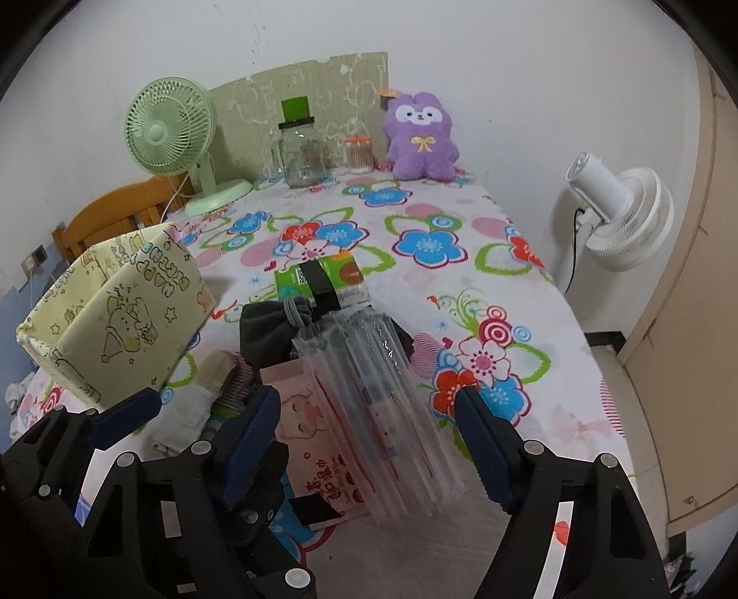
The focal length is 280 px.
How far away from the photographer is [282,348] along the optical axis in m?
0.175

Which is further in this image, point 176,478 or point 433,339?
point 433,339

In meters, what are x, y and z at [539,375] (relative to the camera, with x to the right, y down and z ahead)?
(0.119, 0.041, 0.167)

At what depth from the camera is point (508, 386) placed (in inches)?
6.53

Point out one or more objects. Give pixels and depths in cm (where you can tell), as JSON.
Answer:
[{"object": "clear air-cushion sleeve", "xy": [382, 415]}, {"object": "pink printed bag", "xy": [318, 443], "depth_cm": 13.1}, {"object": "white fan", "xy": [622, 217]}]

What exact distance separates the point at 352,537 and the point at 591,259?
1.001 meters

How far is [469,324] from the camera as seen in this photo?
209 mm

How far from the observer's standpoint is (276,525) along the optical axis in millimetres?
115

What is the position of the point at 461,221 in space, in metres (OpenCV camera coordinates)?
(0.123, -0.122, 0.340)

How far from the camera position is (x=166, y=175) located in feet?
1.393

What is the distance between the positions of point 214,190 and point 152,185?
288mm

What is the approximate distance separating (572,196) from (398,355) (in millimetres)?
788

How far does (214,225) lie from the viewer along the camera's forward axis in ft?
1.431

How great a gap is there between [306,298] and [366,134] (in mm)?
535

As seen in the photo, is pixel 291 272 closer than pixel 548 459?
No

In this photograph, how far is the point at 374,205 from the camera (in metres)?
0.397

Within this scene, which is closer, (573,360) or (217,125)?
(573,360)

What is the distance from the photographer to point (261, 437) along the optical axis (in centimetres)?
9.3
